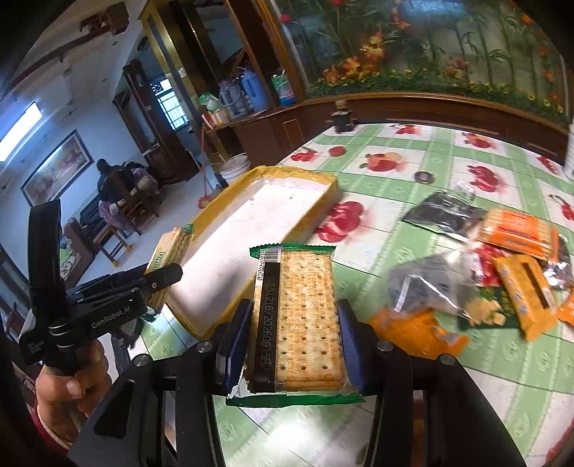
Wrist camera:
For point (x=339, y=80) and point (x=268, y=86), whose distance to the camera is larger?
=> point (x=268, y=86)
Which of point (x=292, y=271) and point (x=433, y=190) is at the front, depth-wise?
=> point (x=292, y=271)
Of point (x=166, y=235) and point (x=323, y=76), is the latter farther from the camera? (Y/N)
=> Y
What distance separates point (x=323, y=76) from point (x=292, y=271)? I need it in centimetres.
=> 147
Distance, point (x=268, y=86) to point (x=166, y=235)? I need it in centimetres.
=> 153
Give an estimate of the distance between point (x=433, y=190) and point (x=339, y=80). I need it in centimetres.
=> 118
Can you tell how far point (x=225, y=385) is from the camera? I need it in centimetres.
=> 6
